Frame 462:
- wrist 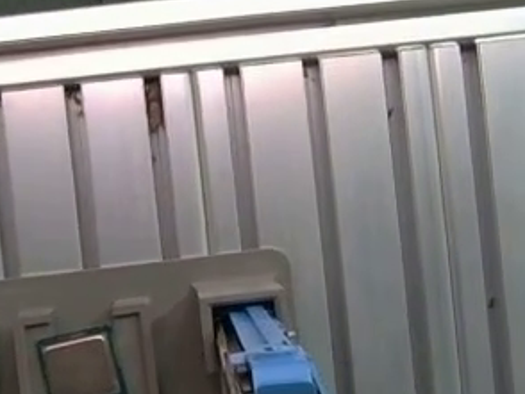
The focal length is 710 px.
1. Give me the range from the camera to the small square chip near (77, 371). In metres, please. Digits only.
0.325
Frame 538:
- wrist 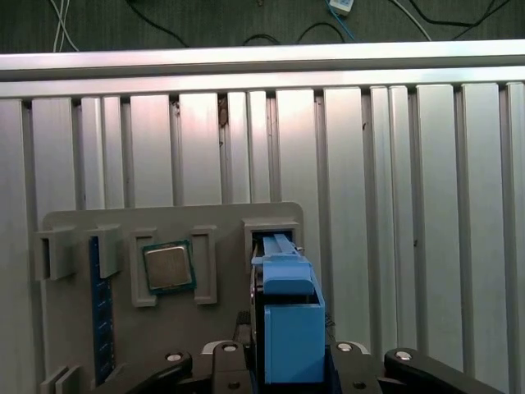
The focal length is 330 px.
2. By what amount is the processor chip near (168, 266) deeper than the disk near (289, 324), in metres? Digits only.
0.137
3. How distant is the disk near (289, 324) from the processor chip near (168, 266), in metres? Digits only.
0.159
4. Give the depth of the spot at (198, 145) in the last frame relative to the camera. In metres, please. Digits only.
0.269
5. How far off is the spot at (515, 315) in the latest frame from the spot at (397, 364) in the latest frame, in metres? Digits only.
0.256
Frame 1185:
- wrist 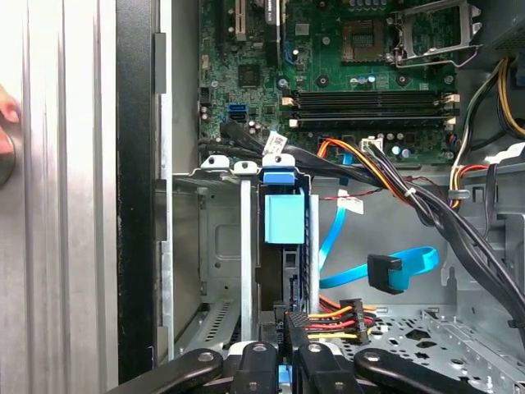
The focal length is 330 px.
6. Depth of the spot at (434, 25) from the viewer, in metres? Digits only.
0.302
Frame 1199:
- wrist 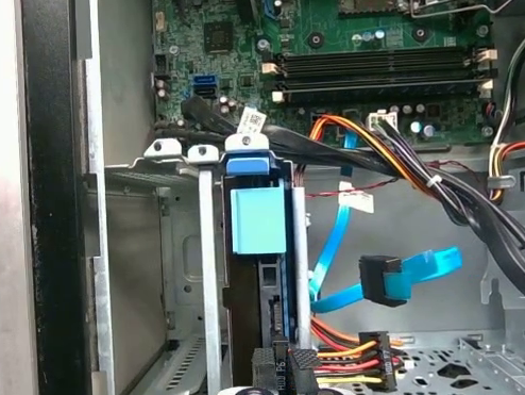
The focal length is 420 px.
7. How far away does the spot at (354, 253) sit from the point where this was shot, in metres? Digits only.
0.324
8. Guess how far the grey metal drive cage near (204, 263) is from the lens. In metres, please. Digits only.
0.172
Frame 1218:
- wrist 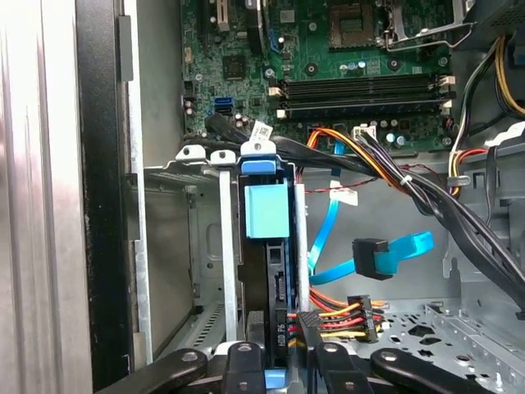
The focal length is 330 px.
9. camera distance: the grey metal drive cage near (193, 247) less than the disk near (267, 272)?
No
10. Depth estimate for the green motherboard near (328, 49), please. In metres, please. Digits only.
0.298
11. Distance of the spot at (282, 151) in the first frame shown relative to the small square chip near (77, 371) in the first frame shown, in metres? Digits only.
0.147
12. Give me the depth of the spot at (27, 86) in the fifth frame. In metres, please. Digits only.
0.337
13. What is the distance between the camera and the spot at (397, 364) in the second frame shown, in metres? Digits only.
0.102
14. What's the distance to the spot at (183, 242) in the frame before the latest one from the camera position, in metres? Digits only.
0.326
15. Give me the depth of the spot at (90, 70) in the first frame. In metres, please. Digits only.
0.348
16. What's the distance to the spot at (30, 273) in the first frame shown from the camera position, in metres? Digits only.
0.342
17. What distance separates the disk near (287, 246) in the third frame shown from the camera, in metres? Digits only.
0.179
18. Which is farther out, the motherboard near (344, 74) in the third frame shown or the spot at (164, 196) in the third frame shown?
motherboard near (344, 74) in the third frame shown
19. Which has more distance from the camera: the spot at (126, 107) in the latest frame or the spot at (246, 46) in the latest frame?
spot at (246, 46) in the latest frame
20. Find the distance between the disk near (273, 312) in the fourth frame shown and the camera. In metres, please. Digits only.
0.173
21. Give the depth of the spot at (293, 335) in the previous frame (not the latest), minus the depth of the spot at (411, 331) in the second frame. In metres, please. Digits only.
-0.098
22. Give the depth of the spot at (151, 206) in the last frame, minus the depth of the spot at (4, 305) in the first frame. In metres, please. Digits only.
-0.106
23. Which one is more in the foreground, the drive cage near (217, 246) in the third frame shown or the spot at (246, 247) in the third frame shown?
spot at (246, 247) in the third frame shown
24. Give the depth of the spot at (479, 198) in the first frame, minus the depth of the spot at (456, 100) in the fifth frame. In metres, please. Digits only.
0.076
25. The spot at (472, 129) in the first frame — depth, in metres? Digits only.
0.373
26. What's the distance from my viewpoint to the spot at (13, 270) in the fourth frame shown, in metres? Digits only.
0.336
